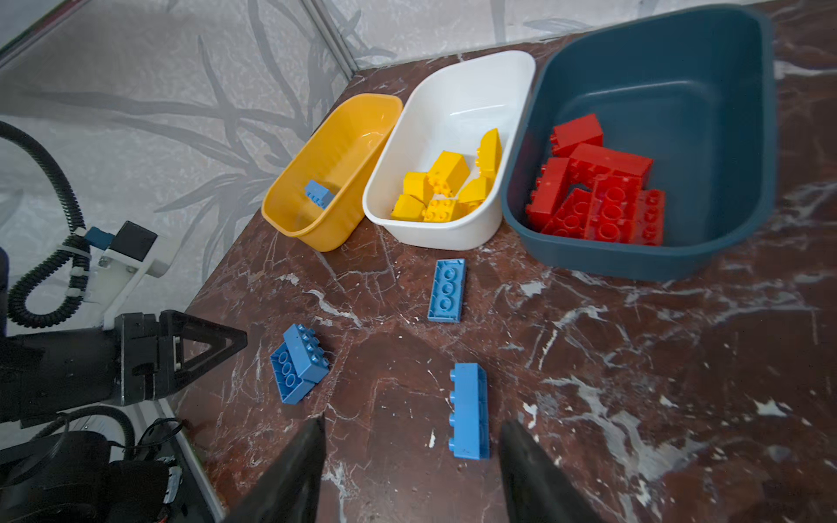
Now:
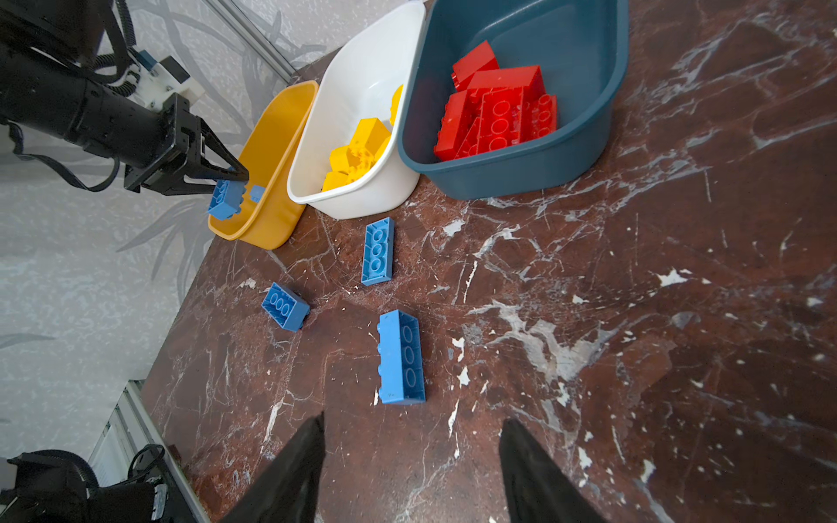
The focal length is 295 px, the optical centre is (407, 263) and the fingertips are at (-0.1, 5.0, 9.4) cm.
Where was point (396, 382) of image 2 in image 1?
[472, 438]
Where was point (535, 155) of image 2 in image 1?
[647, 257]
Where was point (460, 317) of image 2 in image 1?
[533, 383]
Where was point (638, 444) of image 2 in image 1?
out of view
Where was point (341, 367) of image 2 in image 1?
[393, 397]
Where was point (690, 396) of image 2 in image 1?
out of view
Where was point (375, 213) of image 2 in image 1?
[446, 249]
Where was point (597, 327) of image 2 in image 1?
[685, 436]
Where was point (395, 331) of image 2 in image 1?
[473, 384]
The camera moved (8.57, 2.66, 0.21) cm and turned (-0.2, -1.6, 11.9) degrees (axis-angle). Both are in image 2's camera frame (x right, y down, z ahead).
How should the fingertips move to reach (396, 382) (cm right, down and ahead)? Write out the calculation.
Match in image 1: (472, 438)
Lens distortion: small
With the camera's turn undone = (472, 438) rotated by (0.2, 1.6, -11.9) degrees = (515, 420)
Disparity in x = 515 - 396 = 119 px
Pixels from centre = 515 - 407 = 108 px
Depth = (focal length * move right - pixels from centre * move ahead) / disparity = (295 * 8.57 - 108 * 0.21) / 119 = (2528.15 - 22.68) / 119 = 2505.47 / 119 = 21.1 cm
Right of the camera: about -0.8 cm
Down from the camera: about 7.9 cm
From the fingertips = (right, down, depth) - fingertips = (-0.8, 7.9, 21.1) - (-0.1, 5.0, 9.4) = (-0.7, 2.9, 11.7) cm
Between the fingers? no
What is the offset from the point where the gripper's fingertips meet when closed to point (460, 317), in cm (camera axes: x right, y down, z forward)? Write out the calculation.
Match in image 1: (533, 383)
Lens distortion: small
With the camera's turn undone = (533, 383) rotated by (0.2, 1.6, -11.9) degrees = (565, 354)
Disparity in x = 565 - 460 = 105 px
Pixels from centre = 565 - 407 = 158 px
Depth = (focal length * move right - pixels from centre * move ahead) / disparity = (295 * 8.57 - 158 * 0.21) / 105 = (2528.15 - 33.18) / 105 = 2494.97 / 105 = 23.8 cm
Right of the camera: about 4.2 cm
Down from the camera: about 4.1 cm
From the fingertips = (right, down, depth) - fingertips = (4.2, 4.1, 23.8) - (-0.1, 5.0, 9.4) = (4.3, -0.9, 14.4) cm
Between the fingers? no
